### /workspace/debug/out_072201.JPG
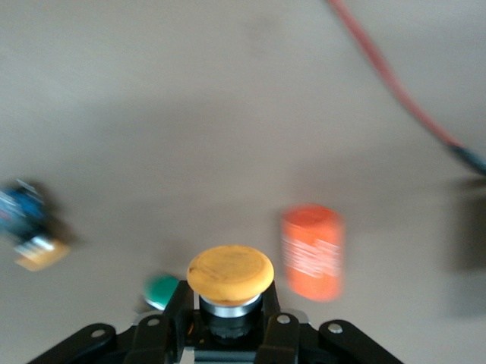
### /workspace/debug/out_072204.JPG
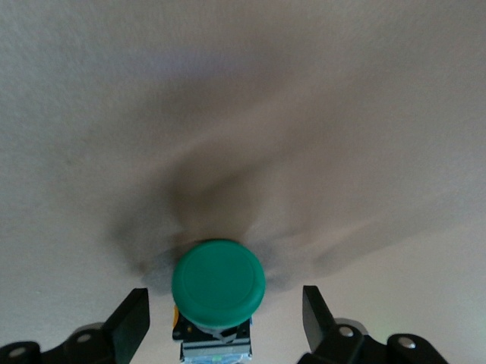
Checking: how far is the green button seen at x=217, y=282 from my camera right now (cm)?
11.6 cm
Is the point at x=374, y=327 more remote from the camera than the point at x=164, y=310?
yes
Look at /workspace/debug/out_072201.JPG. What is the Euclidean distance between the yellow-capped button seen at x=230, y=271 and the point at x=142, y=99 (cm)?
18.6 cm
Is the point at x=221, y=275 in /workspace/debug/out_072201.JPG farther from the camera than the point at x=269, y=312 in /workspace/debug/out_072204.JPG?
no
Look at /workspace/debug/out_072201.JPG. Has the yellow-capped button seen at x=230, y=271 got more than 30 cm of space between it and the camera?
no
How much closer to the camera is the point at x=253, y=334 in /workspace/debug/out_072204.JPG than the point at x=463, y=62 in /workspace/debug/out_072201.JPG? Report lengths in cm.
5.0 cm
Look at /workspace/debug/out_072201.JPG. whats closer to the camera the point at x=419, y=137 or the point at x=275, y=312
the point at x=275, y=312
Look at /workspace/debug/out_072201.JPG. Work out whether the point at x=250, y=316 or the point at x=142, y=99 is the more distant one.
the point at x=142, y=99
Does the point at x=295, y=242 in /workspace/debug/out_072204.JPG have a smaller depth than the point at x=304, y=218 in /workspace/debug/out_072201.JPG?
yes
